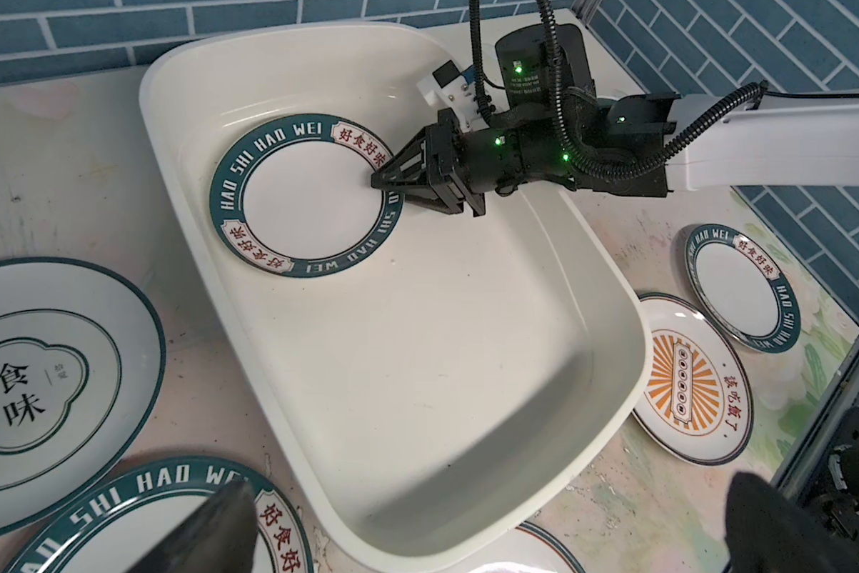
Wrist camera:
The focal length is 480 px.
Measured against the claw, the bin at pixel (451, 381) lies left.
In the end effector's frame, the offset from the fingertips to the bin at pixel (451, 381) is 0.030 m left, 0.232 m down and 0.269 m forward.
